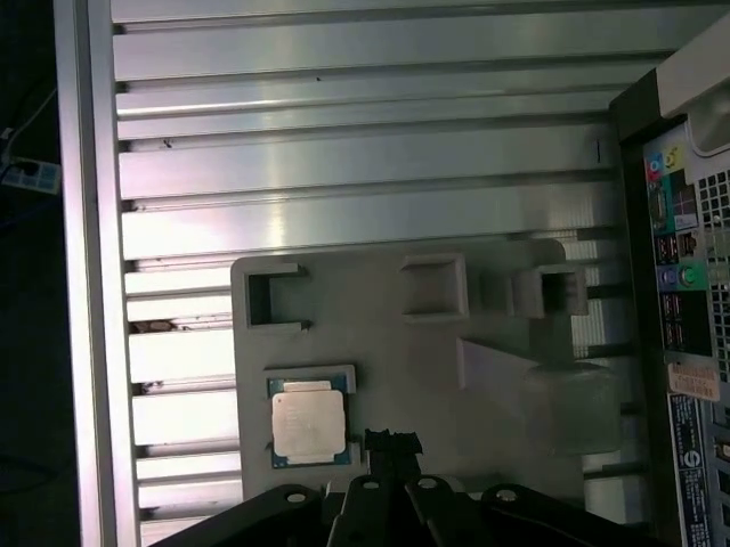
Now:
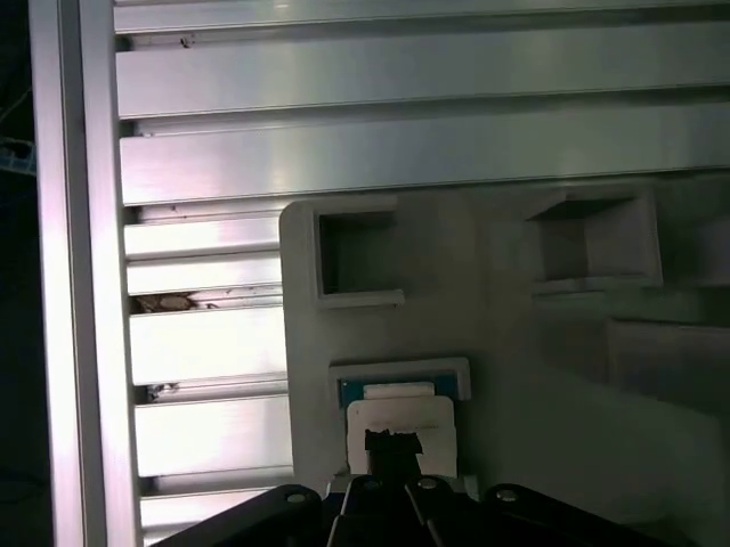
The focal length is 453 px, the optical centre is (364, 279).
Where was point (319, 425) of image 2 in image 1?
[257, 410]
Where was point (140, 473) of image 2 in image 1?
[136, 443]
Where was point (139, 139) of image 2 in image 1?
[135, 213]
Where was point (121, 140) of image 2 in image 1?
[123, 214]
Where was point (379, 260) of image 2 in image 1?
[298, 298]
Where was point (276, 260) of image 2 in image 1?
[229, 297]
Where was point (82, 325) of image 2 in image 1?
[96, 342]
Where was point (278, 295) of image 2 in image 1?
[231, 321]
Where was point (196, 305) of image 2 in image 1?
[175, 327]
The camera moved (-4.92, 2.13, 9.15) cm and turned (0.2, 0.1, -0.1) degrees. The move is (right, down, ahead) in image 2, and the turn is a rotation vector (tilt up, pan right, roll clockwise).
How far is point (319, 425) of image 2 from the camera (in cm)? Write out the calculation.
Match in image 1: (257, 410)
Lens distortion: small
Corrected for the turn = (257, 410) rotated by (-0.2, -0.1, 0.1) degrees = (256, 412)
Disparity in x = 256 - 319 = -63 px
Pixels from centre = 256 - 364 = -108 px
Depth = (focal length · move right - pixels from centre · move ahead) / disparity = (453 · (-4.92) - (-108) · 9.15) / (-63) = (-2228.76 - (-988.2)) / (-63) = -1240.56 / (-63) = 19.7 cm
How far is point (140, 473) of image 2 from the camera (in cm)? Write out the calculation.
Match in image 1: (136, 443)
Lens distortion: small
Corrected for the turn = (136, 443) rotated by (-0.2, -0.1, 0.1) degrees = (134, 445)
Disparity in y = 445 - 473 = -28 px
Pixels from centre = 445 - 279 = 166 px
Depth = (focal length · move down - pixels from centre · move ahead) / disparity = (453 · 2.13 - 166 · 9.15) / (-28) = (964.89 - 1518.9) / (-28) = -554.01 / (-28) = 19.8 cm
